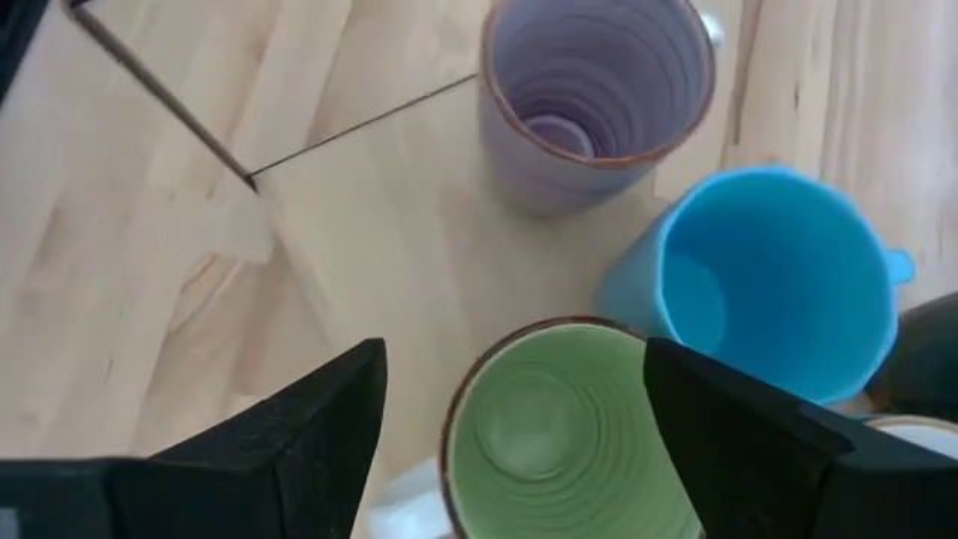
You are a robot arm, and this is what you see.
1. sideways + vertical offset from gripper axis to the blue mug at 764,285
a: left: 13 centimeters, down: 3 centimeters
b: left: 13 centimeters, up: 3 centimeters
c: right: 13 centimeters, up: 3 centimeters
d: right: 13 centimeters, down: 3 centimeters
d
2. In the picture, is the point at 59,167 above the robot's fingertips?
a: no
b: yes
b
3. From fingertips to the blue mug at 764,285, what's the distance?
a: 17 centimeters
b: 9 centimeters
a
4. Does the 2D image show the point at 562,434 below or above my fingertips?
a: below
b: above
a
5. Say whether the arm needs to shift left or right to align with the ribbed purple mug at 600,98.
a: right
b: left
a
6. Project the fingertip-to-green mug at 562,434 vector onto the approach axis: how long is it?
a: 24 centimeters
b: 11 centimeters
b
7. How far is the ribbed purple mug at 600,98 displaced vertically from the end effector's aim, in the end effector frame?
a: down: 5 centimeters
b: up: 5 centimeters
b
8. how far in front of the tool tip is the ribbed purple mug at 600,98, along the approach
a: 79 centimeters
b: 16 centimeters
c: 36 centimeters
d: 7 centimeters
b
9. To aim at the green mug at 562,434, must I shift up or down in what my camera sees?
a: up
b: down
b
